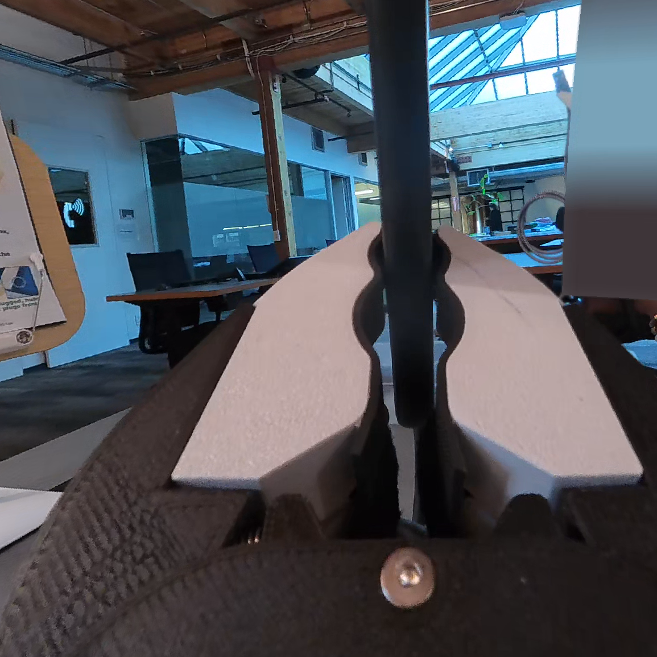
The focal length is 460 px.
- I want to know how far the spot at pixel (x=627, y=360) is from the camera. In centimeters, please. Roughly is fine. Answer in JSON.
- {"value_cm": 7}
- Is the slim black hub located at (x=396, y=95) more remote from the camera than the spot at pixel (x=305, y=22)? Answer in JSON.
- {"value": false}
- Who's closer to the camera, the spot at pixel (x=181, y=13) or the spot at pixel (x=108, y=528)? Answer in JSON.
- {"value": "spot at pixel (x=108, y=528)"}
